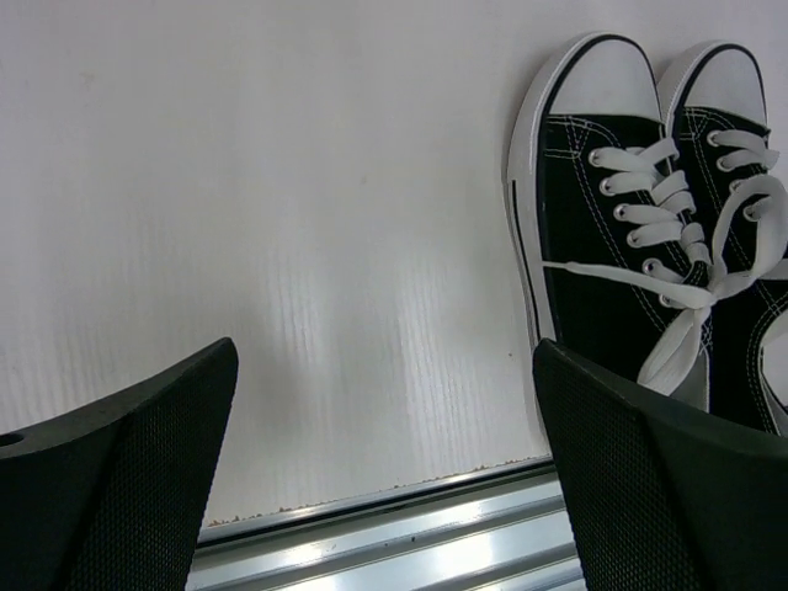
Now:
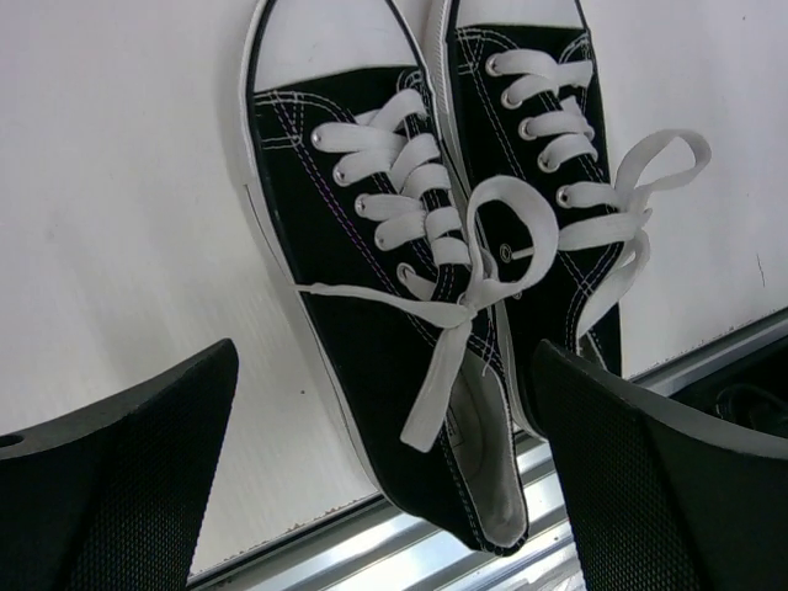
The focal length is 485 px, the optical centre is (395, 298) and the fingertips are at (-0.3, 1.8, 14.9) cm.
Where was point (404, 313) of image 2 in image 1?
[643, 297]
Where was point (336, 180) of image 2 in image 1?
[601, 190]
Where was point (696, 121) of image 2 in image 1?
out of view
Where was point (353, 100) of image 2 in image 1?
[627, 136]
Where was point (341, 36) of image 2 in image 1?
[626, 90]
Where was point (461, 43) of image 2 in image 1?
[687, 118]
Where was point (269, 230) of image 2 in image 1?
[529, 217]
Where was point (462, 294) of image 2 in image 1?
[709, 284]
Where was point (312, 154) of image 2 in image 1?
[585, 167]
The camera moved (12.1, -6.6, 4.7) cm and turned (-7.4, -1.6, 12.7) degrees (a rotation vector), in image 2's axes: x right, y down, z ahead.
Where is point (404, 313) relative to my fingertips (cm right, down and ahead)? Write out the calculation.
Match in image 1: (643, 297)
Lens distortion: small
Corrected for the turn = (643, 297) rotated by (7.4, 1.6, -12.7) degrees = (651, 176)
Disparity in x = 651 - 404 = 247 px
Pixels from centre = 651 - 395 = 256 px
Depth = (focal length * move right - pixels from centre * move ahead) / disparity = (485 * 12.1 - 256 * 4.7) / 247 = (5868.5 - 1203.2) / 247 = 4665.3 / 247 = 18.9 cm
Right of the camera = (x - centre x) * depth / focal length = (404 - 395) * 18.9 / 485 = 0.4 cm
Down from the camera = (y - centre y) * depth / focal length = (313 - 298) * 18.9 / 485 = 0.6 cm
From the fingertips = (right, down, depth) - fingertips = (0.4, 0.6, 18.9) - (-0.3, 1.8, 14.9) = (0.7, -1.2, 4.0) cm
Would closing now pinch that exact spot? no
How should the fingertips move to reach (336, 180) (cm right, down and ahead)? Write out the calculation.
Match in image 1: (601, 190)
Lens distortion: small
Corrected for the turn = (601, 190) rotated by (7.4, 1.6, -12.7) degrees = (589, 73)
Disparity in x = 589 - 336 = 253 px
Pixels from centre = 589 - 395 = 194 px
Depth = (focal length * move right - pixels from centre * move ahead) / disparity = (485 * 12.1 - 194 * 4.7) / 253 = (5868.5 - 911.8) / 253 = 4956.7 / 253 = 19.6 cm
Right of the camera = (x - centre x) * depth / focal length = (336 - 395) * 19.6 / 485 = -2.4 cm
Down from the camera = (y - centre y) * depth / focal length = (180 - 298) * 19.6 / 485 = -4.8 cm
From the fingertips = (right, down, depth) - fingertips = (-2.4, -4.8, 19.6) - (-0.3, 1.8, 14.9) = (-2.1, -6.6, 4.7) cm
Would closing now pinch that exact spot? no
